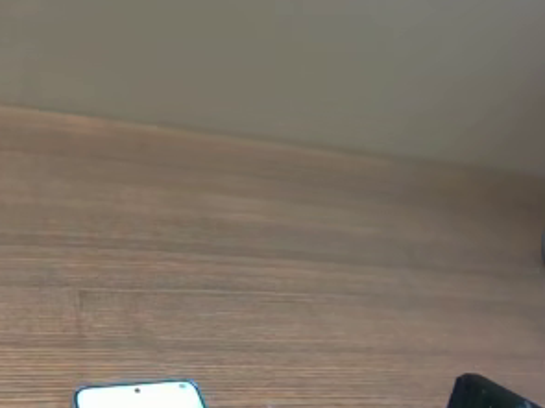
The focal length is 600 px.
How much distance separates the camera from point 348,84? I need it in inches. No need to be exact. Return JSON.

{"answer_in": 28}

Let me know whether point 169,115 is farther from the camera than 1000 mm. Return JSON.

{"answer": false}

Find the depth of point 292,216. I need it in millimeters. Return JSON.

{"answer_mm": 554}

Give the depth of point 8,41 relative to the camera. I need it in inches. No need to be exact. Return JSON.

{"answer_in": 21}

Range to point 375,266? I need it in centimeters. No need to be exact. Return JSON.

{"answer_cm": 53}

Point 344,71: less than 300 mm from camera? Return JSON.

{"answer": false}

